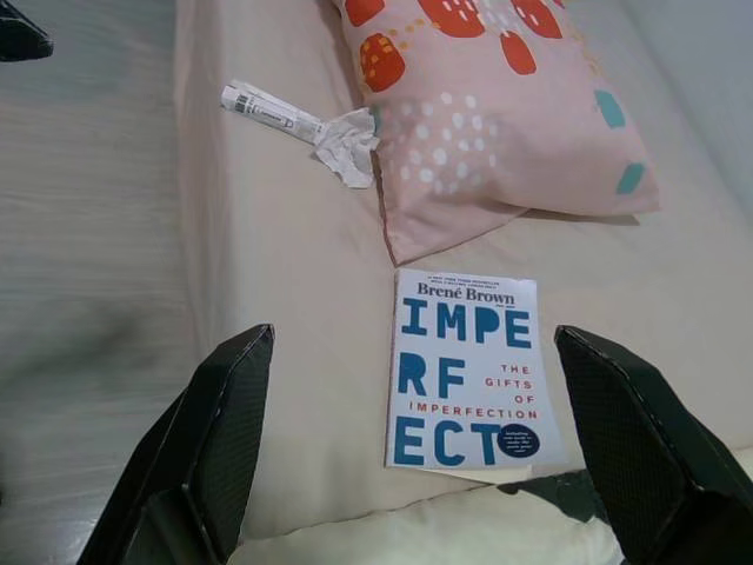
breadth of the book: 148 millimetres.
